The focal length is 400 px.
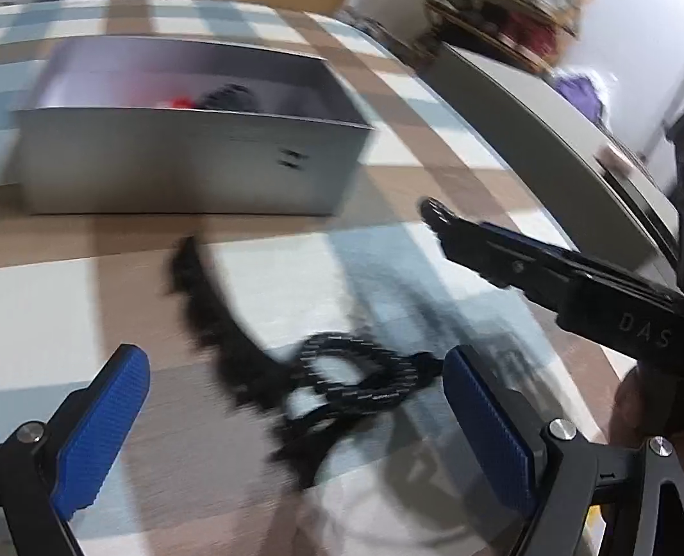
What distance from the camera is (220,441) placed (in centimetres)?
13.5

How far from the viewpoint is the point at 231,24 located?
40.3cm

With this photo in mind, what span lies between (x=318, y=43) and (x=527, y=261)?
16.97 inches

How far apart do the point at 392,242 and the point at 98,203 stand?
0.170 m

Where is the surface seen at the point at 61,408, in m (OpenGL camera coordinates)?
(-0.063, -0.032, -0.070)

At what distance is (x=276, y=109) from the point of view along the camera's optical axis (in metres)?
0.262

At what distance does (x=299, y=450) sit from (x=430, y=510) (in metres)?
0.063

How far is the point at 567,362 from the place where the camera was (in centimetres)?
23.4

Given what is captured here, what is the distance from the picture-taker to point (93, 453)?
70 mm

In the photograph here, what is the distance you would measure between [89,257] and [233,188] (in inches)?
3.17

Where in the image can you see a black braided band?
(352, 378)

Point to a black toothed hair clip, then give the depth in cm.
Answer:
(205, 320), 15.8 cm

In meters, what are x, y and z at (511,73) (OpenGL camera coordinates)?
(0.302, 0.338, -0.565)

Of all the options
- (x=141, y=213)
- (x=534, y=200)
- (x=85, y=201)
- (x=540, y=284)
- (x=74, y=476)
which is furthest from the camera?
(x=534, y=200)

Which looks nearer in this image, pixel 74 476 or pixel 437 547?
pixel 74 476

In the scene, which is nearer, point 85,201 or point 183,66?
point 85,201

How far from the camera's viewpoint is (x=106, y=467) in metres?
0.074

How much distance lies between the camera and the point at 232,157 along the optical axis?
17.6cm

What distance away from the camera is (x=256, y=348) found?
155 mm
